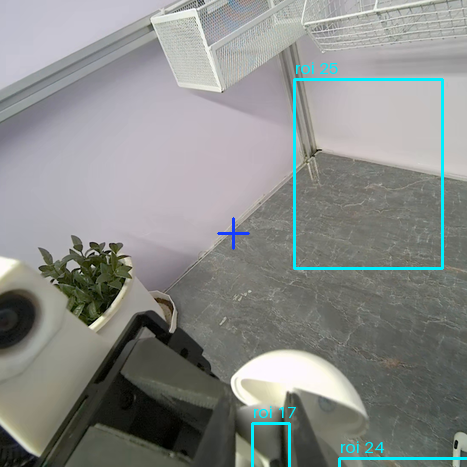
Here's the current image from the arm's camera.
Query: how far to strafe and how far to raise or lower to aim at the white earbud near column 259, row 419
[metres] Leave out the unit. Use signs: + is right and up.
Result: (+0.002, -0.004)
